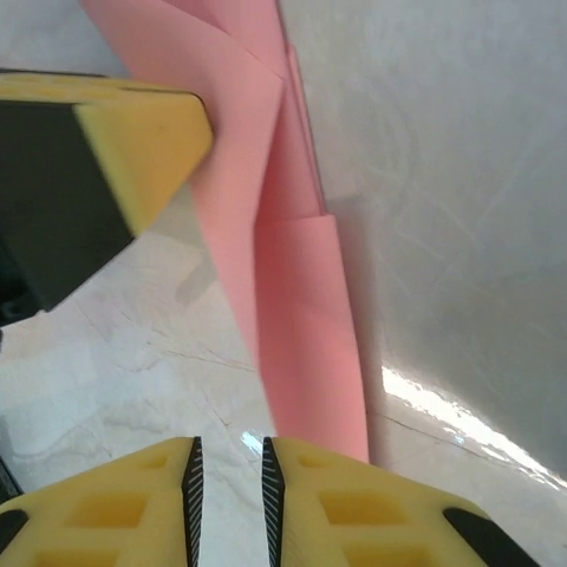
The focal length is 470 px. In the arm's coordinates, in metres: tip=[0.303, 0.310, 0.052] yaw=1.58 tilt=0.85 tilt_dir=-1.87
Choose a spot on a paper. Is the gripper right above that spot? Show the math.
Paper: pixel (271, 236)
Where the gripper would land: (347, 395)
Error right in the picture ≈ -0.026 m
Error up in the picture ≈ 0.038 m
Picture right, in the arm's axes = (cos(yaw), sin(yaw)) = (cos(1.58), sin(1.58)) = (-0.009, 1.000)
Picture up, in the arm's axes = (-sin(yaw), cos(yaw)) = (-1.000, -0.009)
Move = error right × picture right + error up × picture up = -0.026 × (-0.009, 1.000) + 0.038 × (-1.000, -0.009) = (-0.038, -0.026) m
Goal = tip + move = (0.303, 0.310) + (-0.038, -0.026) = (0.265, 0.284) m
Length of the move = √((-0.038)² + (-0.026)²) = 0.046 m
Lined up (within 0.02 m)? 0.046 ≥ 0.02, so no
